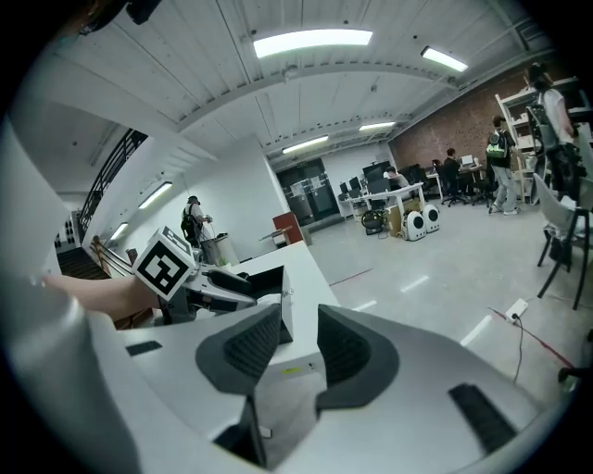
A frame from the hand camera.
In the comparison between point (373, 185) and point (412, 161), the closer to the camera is point (373, 185).
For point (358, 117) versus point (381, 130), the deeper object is point (381, 130).
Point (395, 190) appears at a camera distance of 7 feet.
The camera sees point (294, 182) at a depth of 14 feet.
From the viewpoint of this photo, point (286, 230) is 9 feet away.
